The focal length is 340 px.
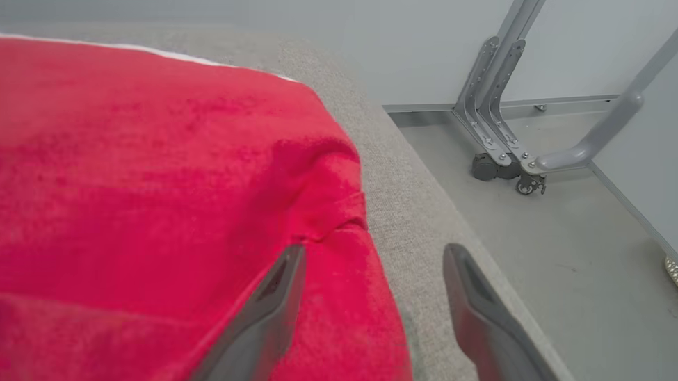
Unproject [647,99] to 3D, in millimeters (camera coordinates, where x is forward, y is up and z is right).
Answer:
(608, 177, 585)

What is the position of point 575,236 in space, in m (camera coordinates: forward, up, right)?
(0.672, -0.094, 0.495)

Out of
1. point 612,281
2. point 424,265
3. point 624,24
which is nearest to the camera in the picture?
point 424,265

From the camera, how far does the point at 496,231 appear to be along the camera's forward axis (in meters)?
0.641

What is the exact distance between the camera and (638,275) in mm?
621

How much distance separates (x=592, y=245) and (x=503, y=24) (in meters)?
0.492

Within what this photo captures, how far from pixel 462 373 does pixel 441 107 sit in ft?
2.558

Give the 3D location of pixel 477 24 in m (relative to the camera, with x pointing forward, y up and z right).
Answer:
(0.683, 0.327, 0.273)

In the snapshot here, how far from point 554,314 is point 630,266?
26.7 cm

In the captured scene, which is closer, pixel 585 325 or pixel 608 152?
pixel 585 325

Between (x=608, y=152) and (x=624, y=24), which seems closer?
(x=608, y=152)

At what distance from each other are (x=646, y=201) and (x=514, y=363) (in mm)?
794

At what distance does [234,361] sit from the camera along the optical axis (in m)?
0.066

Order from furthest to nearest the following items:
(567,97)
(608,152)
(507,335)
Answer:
(567,97)
(608,152)
(507,335)

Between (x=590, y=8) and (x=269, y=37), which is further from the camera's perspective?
(x=590, y=8)

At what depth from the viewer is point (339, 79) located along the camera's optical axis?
0.247 meters

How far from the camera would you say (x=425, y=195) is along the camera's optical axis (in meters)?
0.177

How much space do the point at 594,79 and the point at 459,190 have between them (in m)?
0.596

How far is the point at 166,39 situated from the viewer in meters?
0.233

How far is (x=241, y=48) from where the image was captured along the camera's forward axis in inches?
9.59

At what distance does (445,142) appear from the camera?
2.626 feet

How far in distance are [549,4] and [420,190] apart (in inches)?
29.09

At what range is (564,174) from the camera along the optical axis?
80.4 centimetres
